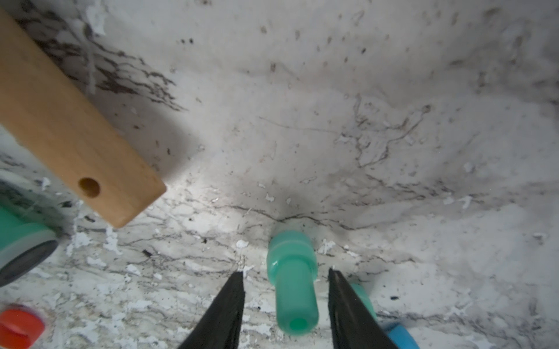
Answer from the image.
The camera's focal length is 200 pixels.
[request] If this photo were mirrored horizontally, on which side of the garden fork @ (x=76, y=144) would the gripper appear, left or right?
[reply] left
[request] Which of the garden fork @ (x=76, y=144) or the teal stamp @ (x=291, y=287) would come nearer the other if slid leftward in the camera's view?
[reply] the teal stamp
